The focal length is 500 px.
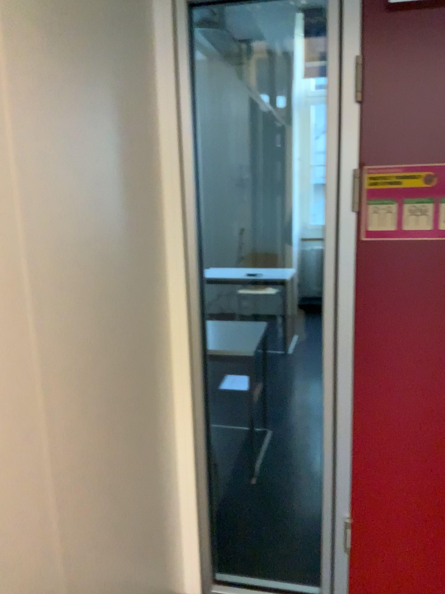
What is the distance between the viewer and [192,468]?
1795 millimetres

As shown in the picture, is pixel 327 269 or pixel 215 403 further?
pixel 215 403

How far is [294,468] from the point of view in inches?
111

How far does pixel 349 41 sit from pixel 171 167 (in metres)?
0.62

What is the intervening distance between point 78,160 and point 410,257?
96cm

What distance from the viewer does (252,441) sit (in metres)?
3.15

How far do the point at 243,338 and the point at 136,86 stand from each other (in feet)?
6.26

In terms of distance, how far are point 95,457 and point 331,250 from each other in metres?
0.89

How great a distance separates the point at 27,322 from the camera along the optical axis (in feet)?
2.91

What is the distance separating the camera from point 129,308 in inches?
53.6

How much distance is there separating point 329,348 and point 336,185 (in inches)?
19.6

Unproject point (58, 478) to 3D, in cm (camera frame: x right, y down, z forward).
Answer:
(-33, 38, 101)

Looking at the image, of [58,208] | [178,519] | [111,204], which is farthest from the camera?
[178,519]

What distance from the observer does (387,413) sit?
1.57 meters

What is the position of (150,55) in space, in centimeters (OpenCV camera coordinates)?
(-21, -68, 146)

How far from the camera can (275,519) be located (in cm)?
239

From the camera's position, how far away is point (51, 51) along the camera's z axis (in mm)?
967

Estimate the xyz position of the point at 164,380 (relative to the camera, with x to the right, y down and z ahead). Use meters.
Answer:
(-0.19, 0.30, 1.66)

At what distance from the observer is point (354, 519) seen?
1665mm

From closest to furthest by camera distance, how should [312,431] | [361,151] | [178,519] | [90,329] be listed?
[90,329] → [361,151] → [178,519] → [312,431]

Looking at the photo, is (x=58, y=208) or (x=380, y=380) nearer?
(x=58, y=208)

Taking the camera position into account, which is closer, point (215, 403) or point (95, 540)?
point (95, 540)

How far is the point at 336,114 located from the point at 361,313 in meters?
0.59
